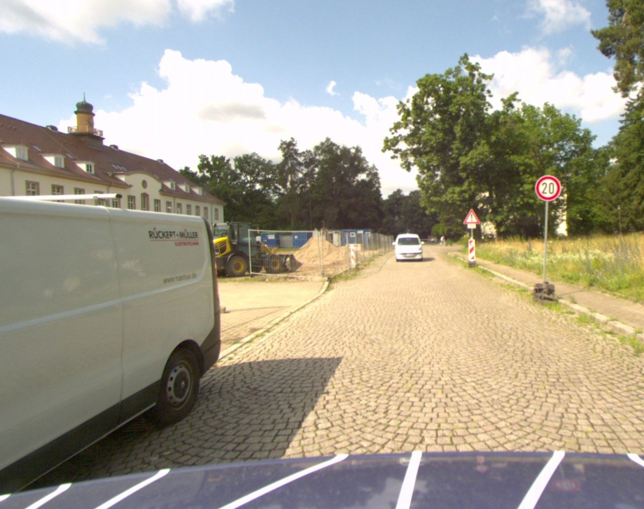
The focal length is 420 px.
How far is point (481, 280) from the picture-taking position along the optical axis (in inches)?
629

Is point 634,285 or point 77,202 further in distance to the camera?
point 77,202

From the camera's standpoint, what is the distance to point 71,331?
3151 millimetres

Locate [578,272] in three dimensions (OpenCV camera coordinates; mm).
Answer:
(8141, 590, 11840)

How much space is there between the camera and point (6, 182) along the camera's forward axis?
155ft

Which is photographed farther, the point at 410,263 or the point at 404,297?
the point at 410,263

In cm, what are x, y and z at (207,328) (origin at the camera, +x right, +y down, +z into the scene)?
(-110, 77, 487)

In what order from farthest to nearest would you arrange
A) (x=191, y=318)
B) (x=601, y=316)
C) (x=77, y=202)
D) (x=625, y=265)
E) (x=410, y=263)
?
(x=77, y=202) > (x=410, y=263) > (x=625, y=265) > (x=601, y=316) > (x=191, y=318)

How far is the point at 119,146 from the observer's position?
244 ft

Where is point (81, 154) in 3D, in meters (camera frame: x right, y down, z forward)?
(-29.10, -12.82, 61.98)

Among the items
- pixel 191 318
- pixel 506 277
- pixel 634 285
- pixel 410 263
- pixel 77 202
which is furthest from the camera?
pixel 77 202

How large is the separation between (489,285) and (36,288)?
13.7 meters

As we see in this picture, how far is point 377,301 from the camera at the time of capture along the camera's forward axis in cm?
1120

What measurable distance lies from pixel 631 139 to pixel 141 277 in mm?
69183

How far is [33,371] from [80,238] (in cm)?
89

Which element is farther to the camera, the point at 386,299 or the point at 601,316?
the point at 386,299

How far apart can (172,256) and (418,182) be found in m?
35.4

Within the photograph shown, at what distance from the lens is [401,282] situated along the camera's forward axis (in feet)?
51.9

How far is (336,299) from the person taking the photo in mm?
12620

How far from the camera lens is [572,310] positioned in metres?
8.02

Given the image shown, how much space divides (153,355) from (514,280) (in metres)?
13.5

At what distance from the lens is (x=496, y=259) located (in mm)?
22388

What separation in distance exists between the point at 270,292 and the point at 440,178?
33.0 m
